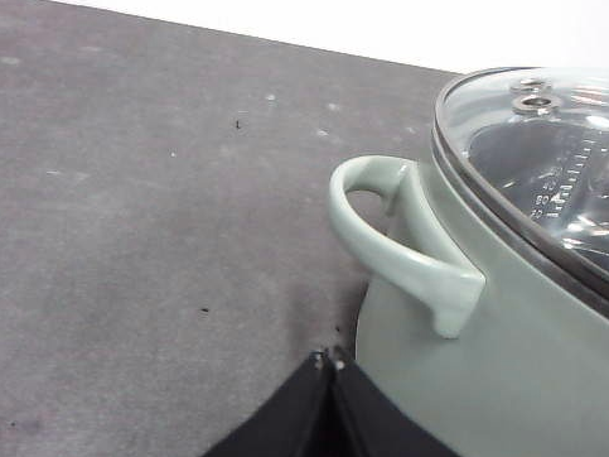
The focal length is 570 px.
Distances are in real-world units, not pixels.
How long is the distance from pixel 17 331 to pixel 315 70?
1.612 feet

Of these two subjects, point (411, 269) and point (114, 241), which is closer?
point (411, 269)

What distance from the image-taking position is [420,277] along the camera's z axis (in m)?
0.168

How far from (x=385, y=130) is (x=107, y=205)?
0.293 meters

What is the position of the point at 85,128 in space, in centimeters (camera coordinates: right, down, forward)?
(-17.0, -7.8, 45.7)

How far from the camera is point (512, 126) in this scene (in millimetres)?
259

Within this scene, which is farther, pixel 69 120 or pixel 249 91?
pixel 249 91

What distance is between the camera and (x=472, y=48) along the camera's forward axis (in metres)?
0.776

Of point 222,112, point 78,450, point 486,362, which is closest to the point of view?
point 486,362

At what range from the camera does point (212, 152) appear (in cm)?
46.3

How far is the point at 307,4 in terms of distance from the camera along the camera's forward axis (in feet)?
2.408

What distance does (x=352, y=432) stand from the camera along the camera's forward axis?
90 millimetres

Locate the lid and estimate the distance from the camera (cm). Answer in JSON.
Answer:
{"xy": [595, 186], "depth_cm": 29.9}

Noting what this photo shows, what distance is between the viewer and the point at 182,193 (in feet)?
1.325

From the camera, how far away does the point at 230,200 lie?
40.7cm

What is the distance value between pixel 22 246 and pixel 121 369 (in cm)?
10.9

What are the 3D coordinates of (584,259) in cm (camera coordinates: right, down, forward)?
(7.0, 0.8, 14.1)

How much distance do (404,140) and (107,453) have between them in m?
0.406
